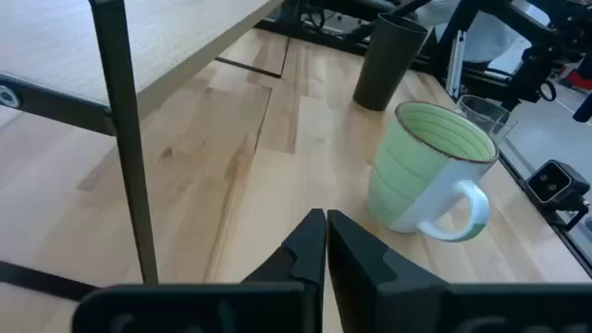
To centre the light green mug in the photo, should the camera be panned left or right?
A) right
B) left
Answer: A
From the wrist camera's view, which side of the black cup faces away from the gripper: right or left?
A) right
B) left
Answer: A
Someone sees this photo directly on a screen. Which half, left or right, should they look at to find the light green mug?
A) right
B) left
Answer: A
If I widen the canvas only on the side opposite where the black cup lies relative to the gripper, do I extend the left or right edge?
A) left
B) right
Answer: A
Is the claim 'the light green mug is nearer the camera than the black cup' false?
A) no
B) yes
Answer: A
